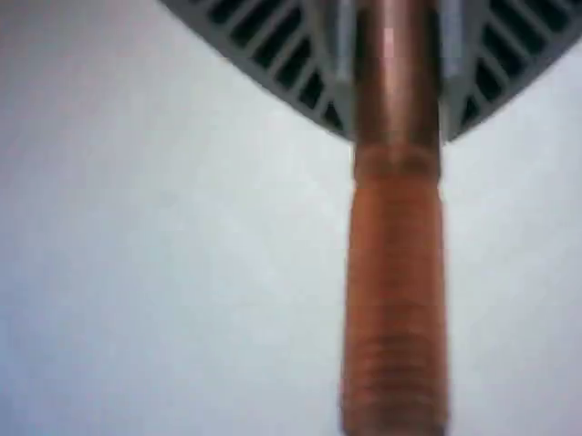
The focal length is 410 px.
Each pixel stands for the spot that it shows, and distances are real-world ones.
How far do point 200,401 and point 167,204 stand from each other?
14.9 centimetres

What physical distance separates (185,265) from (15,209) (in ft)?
0.298

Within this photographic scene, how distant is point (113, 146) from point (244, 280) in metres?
0.094

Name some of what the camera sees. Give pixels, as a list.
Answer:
- bolt (396, 301)

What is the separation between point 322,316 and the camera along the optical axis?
23.2cm

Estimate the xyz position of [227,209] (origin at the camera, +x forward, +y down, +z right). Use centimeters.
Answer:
(20.3, -0.4, -3.1)

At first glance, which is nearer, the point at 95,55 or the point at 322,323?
the point at 95,55

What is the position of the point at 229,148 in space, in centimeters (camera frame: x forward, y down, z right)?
(18.7, -3.2, -2.8)

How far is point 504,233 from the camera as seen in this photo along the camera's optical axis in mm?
194

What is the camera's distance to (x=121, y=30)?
0.165m

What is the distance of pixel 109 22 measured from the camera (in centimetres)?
16.4

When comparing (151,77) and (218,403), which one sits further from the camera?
(218,403)

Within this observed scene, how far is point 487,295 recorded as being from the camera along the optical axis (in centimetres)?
21.0

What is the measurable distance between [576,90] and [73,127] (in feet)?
0.693

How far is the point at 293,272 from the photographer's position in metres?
0.219

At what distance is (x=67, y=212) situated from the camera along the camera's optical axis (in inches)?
8.29

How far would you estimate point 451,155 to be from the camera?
178 millimetres

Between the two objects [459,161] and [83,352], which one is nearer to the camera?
[459,161]
